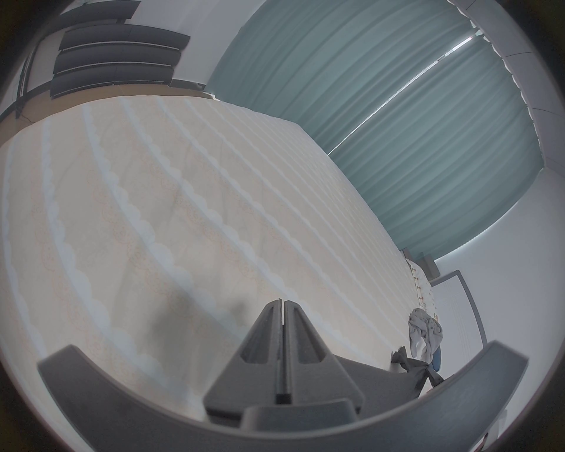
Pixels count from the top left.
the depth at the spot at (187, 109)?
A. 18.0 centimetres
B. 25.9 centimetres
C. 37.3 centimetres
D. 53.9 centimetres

B. 25.9 centimetres

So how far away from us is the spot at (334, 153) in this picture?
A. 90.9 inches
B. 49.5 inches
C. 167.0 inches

B. 49.5 inches

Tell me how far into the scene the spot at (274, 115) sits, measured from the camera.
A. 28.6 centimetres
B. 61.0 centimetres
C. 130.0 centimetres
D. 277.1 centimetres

C. 130.0 centimetres

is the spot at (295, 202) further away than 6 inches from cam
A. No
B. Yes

B. Yes

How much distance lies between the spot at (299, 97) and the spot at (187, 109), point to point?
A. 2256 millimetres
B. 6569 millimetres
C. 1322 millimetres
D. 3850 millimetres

C. 1322 millimetres

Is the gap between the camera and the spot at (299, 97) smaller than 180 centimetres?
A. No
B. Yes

B. Yes

